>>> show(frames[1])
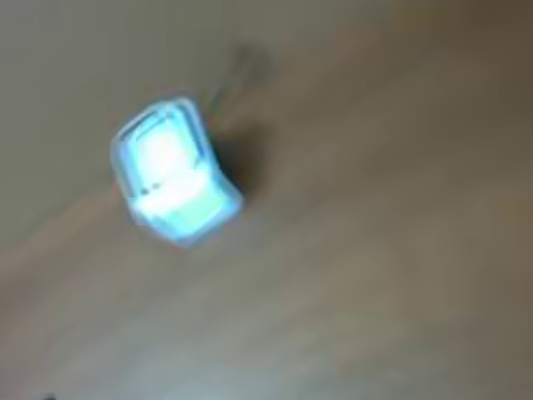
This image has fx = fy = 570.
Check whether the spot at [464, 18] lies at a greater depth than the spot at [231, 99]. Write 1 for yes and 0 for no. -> 0
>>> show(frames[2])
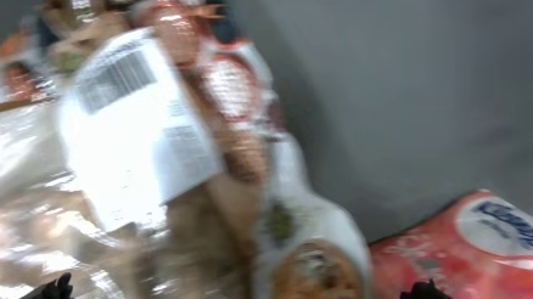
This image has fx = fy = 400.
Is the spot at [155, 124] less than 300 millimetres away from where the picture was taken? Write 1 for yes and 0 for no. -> 1
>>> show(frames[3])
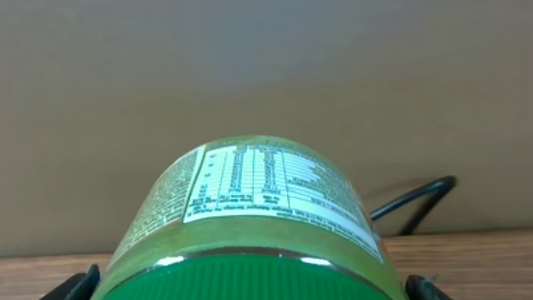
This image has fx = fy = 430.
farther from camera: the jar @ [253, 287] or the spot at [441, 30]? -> The spot at [441, 30]
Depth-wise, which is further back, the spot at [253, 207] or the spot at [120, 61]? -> The spot at [120, 61]
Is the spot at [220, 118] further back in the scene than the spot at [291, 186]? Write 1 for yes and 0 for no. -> 1
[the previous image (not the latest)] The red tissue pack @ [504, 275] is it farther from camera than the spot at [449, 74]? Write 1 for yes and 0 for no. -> 0
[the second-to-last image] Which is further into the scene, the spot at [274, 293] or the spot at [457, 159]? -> The spot at [457, 159]
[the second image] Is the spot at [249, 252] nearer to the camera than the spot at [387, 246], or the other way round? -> The spot at [249, 252]
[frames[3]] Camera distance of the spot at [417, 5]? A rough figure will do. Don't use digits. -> One hundred ninety-four millimetres
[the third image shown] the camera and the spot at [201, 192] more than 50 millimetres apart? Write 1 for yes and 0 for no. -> 1
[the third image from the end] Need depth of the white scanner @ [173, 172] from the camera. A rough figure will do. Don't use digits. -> Six hundred millimetres
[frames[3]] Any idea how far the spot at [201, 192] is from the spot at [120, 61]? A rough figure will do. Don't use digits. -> One hundred fifty-seven millimetres
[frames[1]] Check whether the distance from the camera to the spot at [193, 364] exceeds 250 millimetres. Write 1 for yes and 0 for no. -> 1
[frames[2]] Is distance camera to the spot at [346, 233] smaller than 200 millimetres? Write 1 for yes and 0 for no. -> 1
